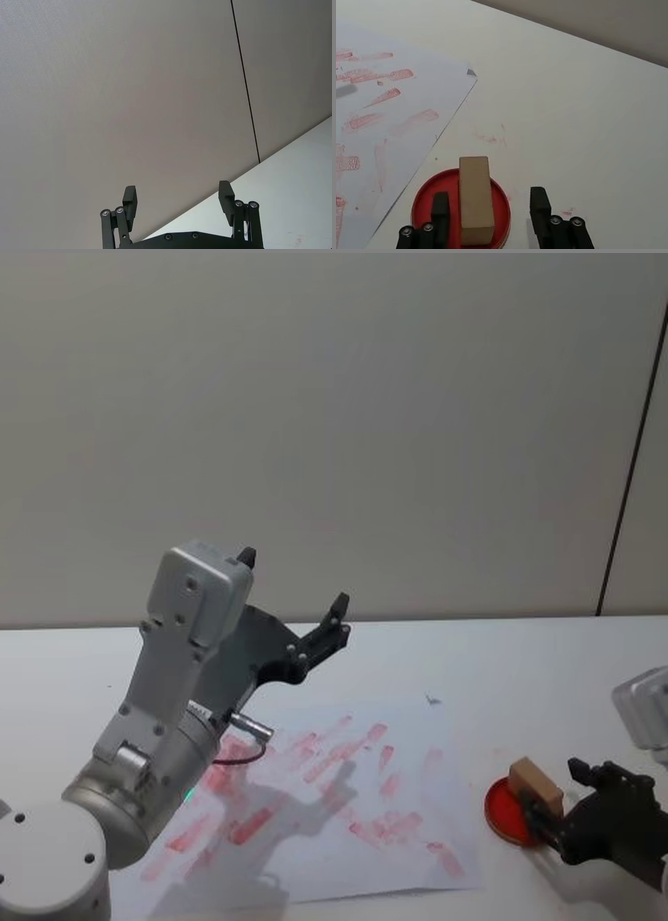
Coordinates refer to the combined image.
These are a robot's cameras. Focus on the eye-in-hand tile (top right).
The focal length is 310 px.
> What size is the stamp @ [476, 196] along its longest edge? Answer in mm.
53 mm
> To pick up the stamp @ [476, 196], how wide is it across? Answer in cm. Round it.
2 cm
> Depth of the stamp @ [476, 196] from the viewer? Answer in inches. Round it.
7 in
